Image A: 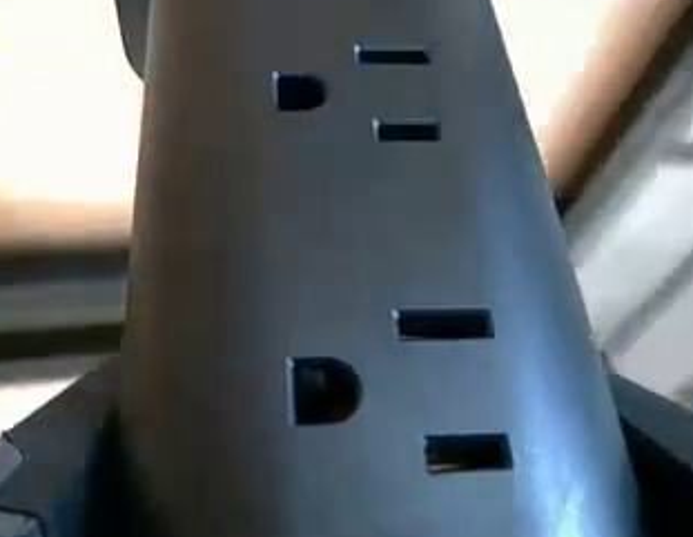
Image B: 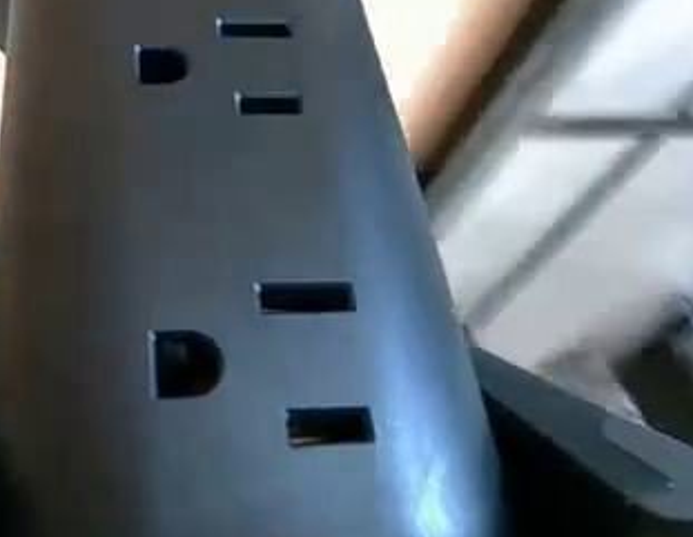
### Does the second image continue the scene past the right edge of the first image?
yes

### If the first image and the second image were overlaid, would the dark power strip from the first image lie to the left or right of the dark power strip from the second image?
right

